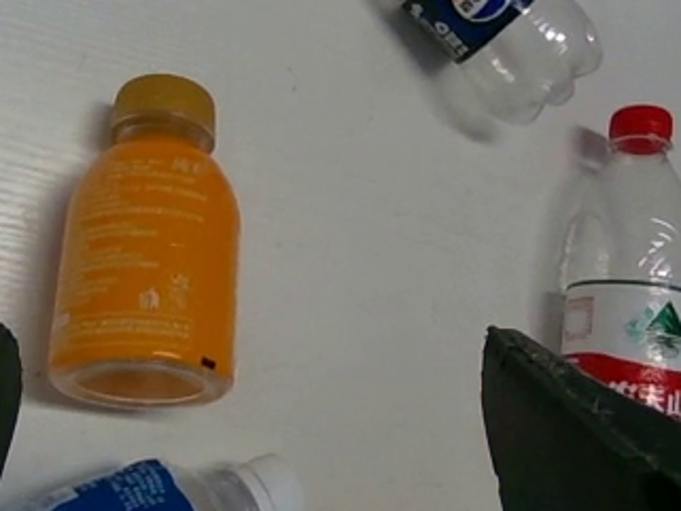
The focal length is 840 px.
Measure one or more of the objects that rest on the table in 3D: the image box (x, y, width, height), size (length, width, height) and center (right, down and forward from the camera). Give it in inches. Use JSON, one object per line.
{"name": "orange bottle", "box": [49, 74, 191, 333], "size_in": [4.7, 2.2, 2.9], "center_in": [-2.8, -0.3, 11.6]}

